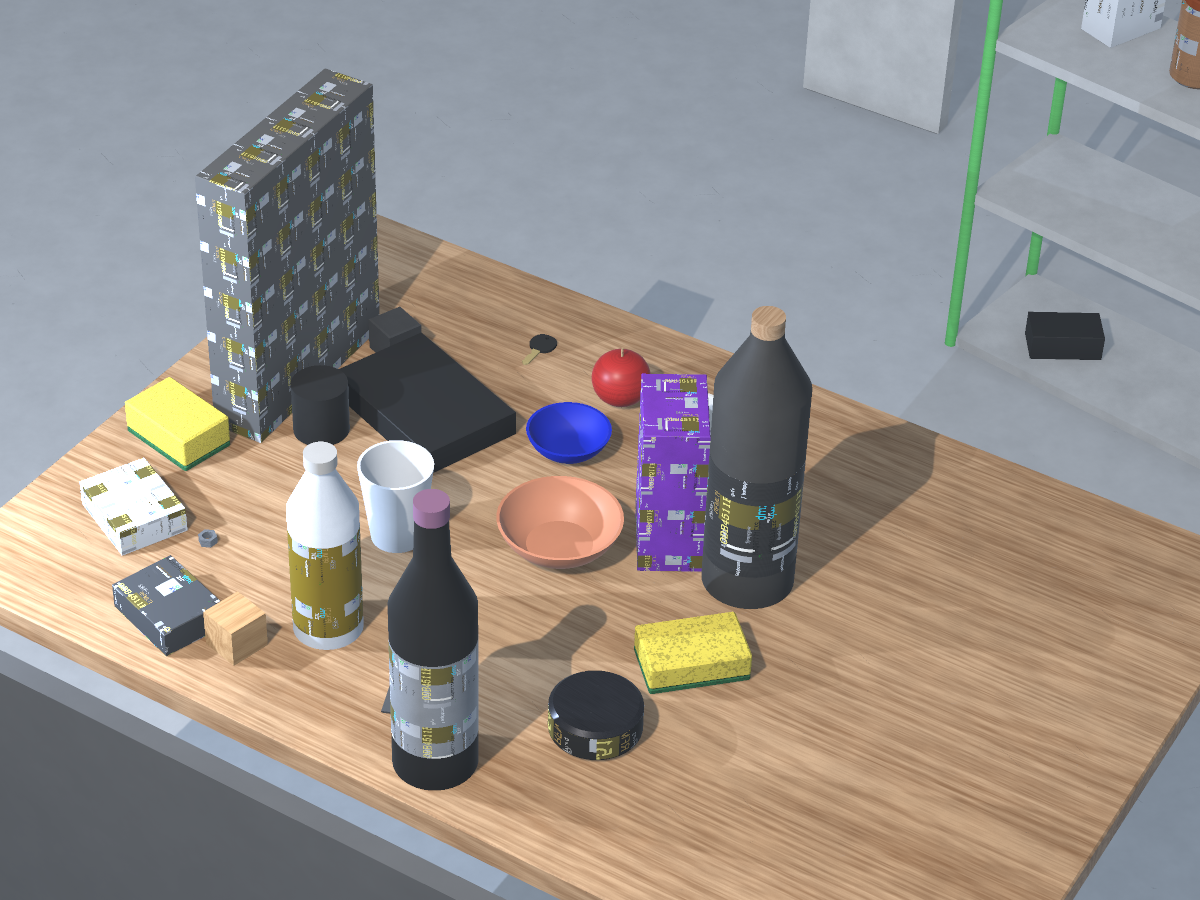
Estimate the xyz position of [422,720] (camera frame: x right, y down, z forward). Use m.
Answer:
(-0.151, 0.230, 2.395)

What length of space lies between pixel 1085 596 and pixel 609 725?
1.647 feet

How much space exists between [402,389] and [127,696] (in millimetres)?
1016

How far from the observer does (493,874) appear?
345.3cm

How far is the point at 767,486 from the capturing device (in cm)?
254.0

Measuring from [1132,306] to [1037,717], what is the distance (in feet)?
6.396

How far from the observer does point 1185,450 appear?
13.411ft

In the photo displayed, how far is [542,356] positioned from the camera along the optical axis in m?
2.922

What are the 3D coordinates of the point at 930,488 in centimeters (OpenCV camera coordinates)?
(32.6, 3.8, 277.7)

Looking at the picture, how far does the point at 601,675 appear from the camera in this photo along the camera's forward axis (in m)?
2.514

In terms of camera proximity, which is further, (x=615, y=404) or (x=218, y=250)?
(x=615, y=404)

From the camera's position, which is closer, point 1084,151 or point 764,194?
point 1084,151

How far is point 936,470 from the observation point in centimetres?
279.9

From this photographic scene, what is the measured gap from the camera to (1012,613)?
104.02 inches

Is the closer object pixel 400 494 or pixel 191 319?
pixel 400 494

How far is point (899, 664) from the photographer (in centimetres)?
258.5

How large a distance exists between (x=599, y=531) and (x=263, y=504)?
328 mm

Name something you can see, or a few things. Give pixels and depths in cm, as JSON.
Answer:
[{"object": "sponge", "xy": [692, 652], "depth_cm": 254.6}, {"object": "bottle", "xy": [756, 468], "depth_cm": 252.6}]
